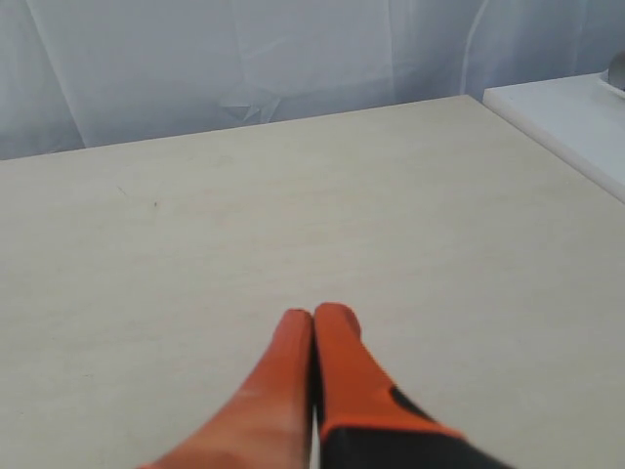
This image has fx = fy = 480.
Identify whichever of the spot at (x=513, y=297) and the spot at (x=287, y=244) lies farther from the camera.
The spot at (x=287, y=244) is farther.
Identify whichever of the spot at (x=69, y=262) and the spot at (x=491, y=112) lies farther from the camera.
The spot at (x=491, y=112) is farther.
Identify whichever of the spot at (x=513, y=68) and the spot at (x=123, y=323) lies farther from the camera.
The spot at (x=513, y=68) is farther.
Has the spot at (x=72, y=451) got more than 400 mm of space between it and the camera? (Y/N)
N.
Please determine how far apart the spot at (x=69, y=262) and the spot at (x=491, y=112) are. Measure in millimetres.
Roughly 539 mm in a straight line.
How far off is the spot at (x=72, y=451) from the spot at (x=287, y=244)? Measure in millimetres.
I get 222 mm.
